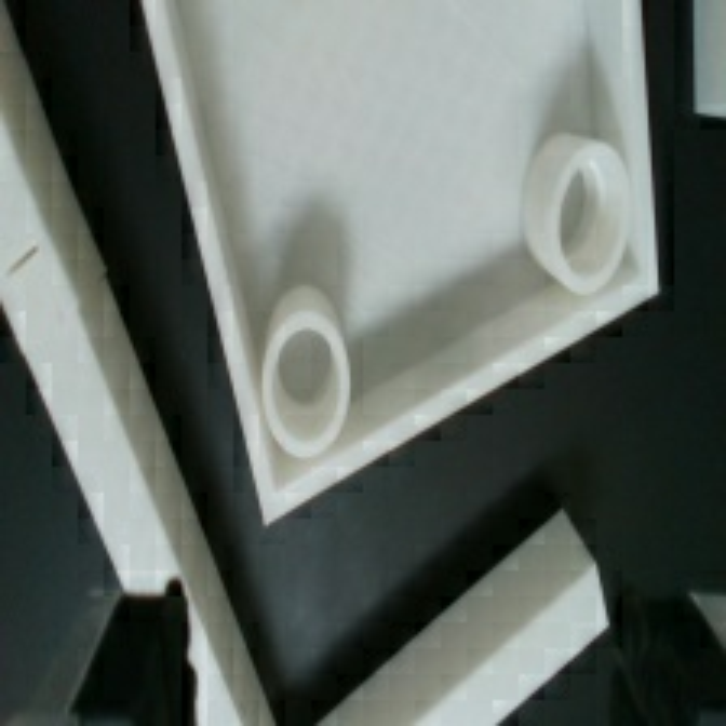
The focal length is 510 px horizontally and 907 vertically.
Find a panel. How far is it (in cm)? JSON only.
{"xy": [358, 163], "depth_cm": 20.6}
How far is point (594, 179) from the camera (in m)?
0.206
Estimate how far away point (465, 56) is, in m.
0.205
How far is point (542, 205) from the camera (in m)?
0.201
